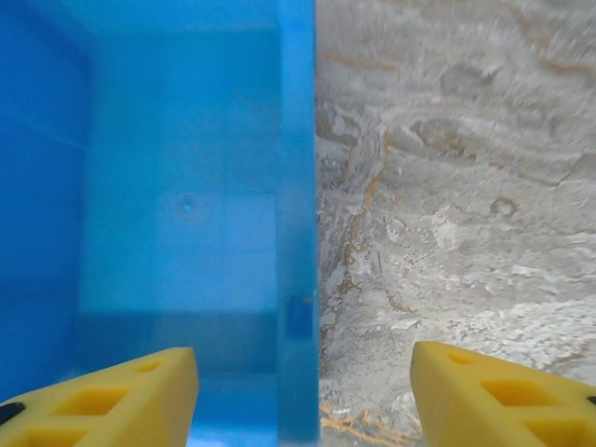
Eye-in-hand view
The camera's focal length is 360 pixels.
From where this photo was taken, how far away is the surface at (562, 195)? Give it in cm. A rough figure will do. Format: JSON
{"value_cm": 20}
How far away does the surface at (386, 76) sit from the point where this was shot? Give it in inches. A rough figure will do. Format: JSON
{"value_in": 9}
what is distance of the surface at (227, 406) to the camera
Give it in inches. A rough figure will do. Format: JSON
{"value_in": 7}
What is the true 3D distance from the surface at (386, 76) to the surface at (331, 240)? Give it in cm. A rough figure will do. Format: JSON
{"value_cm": 10}
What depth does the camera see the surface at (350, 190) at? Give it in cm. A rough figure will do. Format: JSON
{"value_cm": 21}
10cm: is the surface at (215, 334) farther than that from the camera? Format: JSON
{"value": true}
